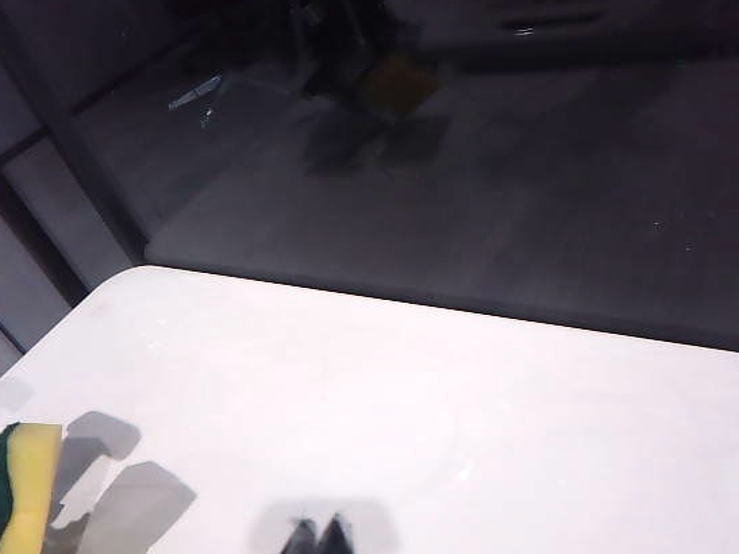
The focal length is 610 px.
lens-to-spot at pixel (326, 300) distance: 22.4 in
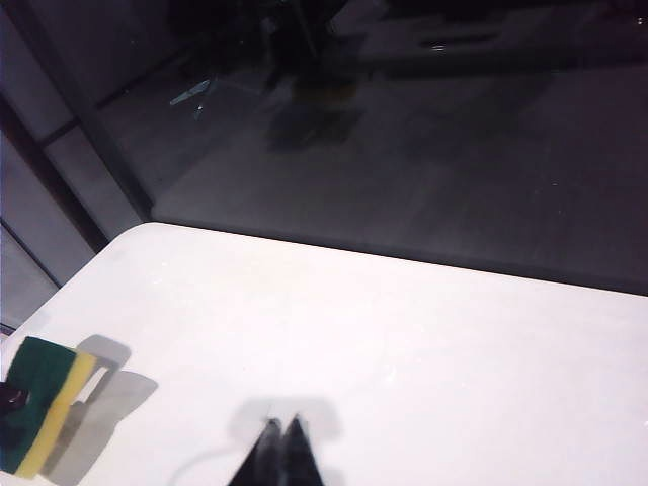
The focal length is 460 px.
lens-to-spot at pixel (500, 301) distance: 17.1 in
